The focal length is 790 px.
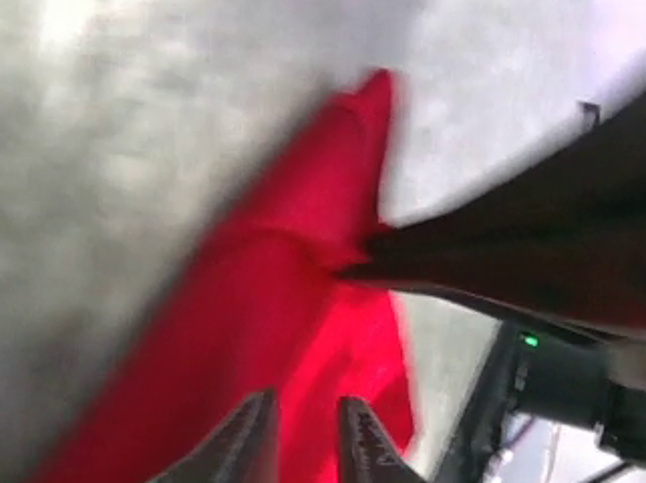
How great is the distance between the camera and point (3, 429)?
0.419 feet

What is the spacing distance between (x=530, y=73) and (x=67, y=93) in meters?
0.37

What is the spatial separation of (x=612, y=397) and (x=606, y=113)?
1.260ft

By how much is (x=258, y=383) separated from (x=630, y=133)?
0.10m

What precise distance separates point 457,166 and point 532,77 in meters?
0.14

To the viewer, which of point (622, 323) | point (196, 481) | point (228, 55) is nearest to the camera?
point (196, 481)

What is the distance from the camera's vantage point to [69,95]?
13.0 cm

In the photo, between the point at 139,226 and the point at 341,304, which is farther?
the point at 341,304

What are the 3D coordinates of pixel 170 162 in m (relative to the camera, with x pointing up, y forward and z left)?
(0.015, 0.158, 0.030)

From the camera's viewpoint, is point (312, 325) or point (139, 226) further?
point (312, 325)

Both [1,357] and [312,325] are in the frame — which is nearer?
[1,357]

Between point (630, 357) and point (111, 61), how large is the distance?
5.55 inches

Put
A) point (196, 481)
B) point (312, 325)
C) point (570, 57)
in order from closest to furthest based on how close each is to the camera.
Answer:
point (196, 481)
point (312, 325)
point (570, 57)

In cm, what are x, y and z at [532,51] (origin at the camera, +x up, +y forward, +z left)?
(10.6, 45.1, -11.7)

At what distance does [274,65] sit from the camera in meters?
0.19

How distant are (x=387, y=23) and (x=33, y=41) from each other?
0.15 meters

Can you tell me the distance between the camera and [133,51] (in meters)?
0.14

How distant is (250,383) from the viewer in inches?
7.49

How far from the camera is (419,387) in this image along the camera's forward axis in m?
0.36

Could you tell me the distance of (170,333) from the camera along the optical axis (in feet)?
0.54

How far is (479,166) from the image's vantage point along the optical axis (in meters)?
0.39

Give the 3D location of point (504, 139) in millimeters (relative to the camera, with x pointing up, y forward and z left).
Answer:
(54, 429, -97)

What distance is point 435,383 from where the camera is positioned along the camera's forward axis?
385mm
